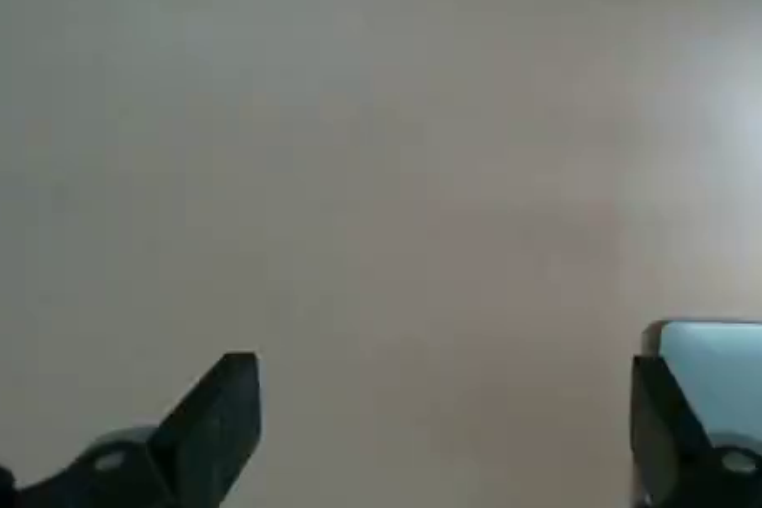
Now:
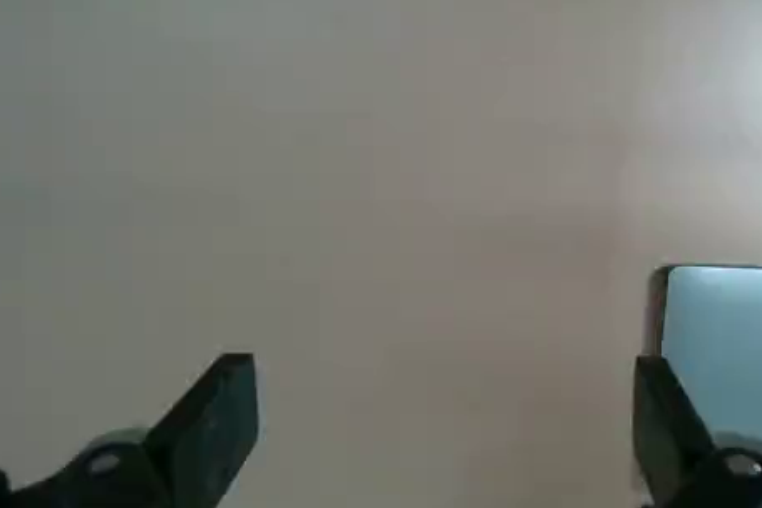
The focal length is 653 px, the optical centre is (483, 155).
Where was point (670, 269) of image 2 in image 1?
[664, 324]
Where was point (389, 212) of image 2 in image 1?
[401, 263]
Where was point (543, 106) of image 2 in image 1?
[547, 166]
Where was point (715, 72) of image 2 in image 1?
[710, 137]
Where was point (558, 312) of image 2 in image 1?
[558, 359]
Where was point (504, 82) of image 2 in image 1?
[511, 144]
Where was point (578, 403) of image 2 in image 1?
[576, 444]
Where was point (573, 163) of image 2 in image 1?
[575, 220]
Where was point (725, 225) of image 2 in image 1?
[717, 279]
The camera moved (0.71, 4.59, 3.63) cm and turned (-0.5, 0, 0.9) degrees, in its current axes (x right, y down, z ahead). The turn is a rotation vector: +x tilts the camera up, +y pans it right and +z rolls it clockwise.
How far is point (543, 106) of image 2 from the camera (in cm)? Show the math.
Match in image 1: (547, 166)
Lens distortion: small
Corrected for the turn = (547, 166) rotated by (0.5, 0, -0.9) degrees = (547, 159)
Shift in y = 159 − 106 = 53 px
Pixels from centre = 159 − 155 = 4 px
Depth = (focal length × move down − pixels from centre × move ahead) ÷ shift = (653 × 4.59 − 4 × 3.63) ÷ 53 = (2997.27 − 14.52) ÷ 53 = 2982.75 ÷ 53 = 56.3 cm
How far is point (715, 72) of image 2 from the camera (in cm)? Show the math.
Match in image 1: (710, 137)
Lens distortion: small
Corrected for the turn = (710, 137) rotated by (0.5, 0, -0.9) degrees = (710, 128)
Shift in y = 128 − 72 = 56 px
Pixels from centre = 128 − 155 = -27 px
Depth = (focal length × move down − pixels from centre × move ahead) ÷ shift = (653 × 4.59 − (-27) × 3.63) ÷ 56 = (2997.27 − (-98.01)) ÷ 56 = 3095.28 ÷ 56 = 55.3 cm
